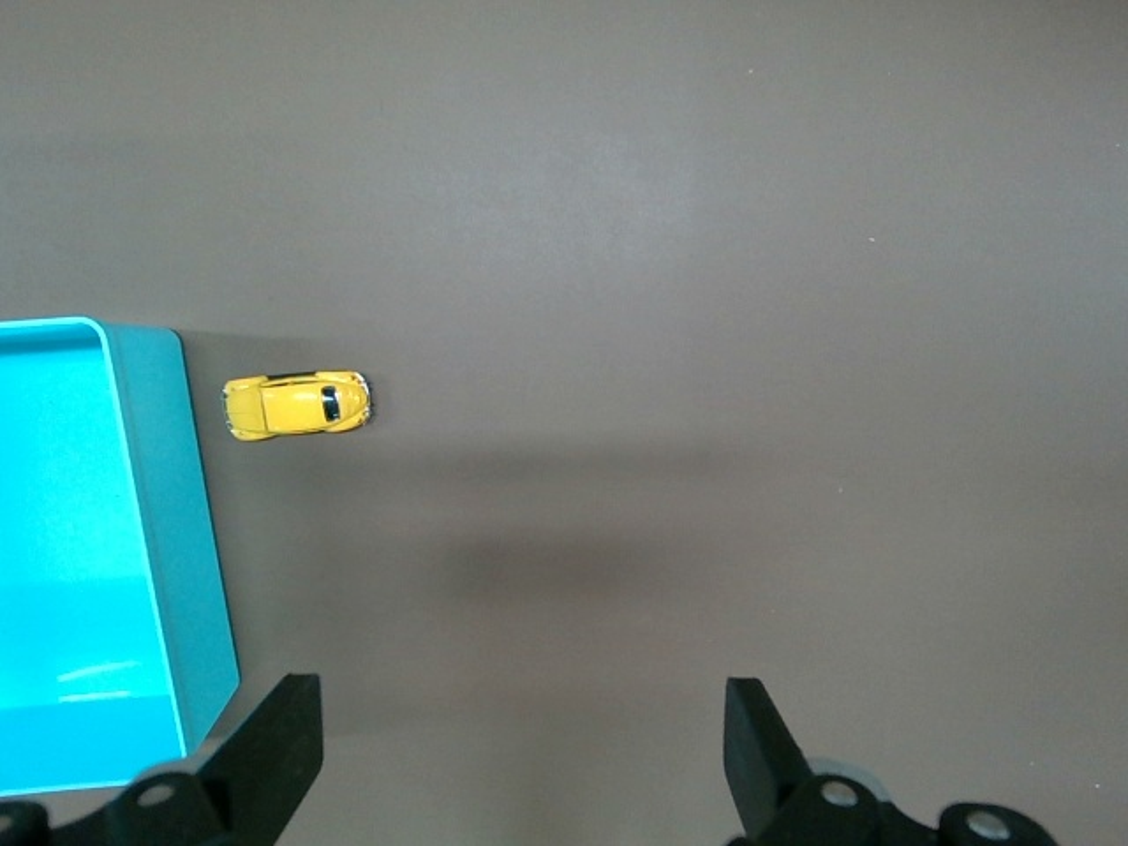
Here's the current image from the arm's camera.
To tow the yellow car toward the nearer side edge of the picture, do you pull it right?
no
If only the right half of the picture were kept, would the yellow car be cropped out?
yes
